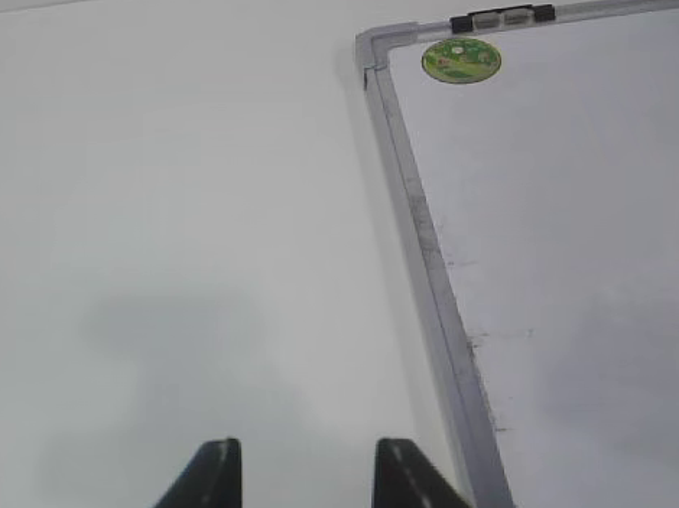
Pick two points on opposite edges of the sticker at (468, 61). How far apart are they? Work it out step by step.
Actual span: about 6.0 cm
Endpoints: (421, 61), (502, 61)
Span in the image = 502 - 421 = 81 px
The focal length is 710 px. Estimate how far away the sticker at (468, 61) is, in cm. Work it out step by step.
Distance from the camera = focal length * actual span / span in the image = 710 * 6.0 / 81 = 52.6 cm
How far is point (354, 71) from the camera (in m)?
0.557
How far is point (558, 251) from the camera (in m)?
0.418
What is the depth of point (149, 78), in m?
0.564
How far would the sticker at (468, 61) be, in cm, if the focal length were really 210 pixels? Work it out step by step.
Distance from the camera = focal length * actual span / span in the image = 210 * 6.0 / 81 = 15.6 cm
